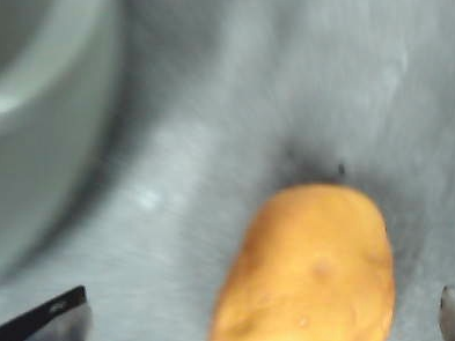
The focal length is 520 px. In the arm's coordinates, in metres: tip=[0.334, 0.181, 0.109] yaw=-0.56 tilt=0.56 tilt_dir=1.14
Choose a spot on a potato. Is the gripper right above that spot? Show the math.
Potato: pixel (305, 304)
Where the gripper would land: (274, 300)
Gap right in the picture ~ 0.010 m
Gap up in the picture ~ -0.001 m
Picture right, in the arm's axes = (cos(yaw), sin(yaw)) = (cos(-0.56), sin(-0.56)) = (0.847, -0.531)
Picture up, in the arm's axes = (-sin(yaw), cos(yaw)) = (0.531, 0.847)
Move = gap right * picture right + gap up * picture up = 0.010 * (0.847, -0.531) + (-0.001) * (0.531, 0.847) = (0.008, -0.006) m
New position = tip + move = (0.334, 0.181) + (0.008, -0.006) = (0.342, 0.175) m
Distance to move = sqrt(0.008**2 + (-0.006)**2) = 0.010 m
Lined up (within 0.02 m)? 0.010 < 0.02, so yes
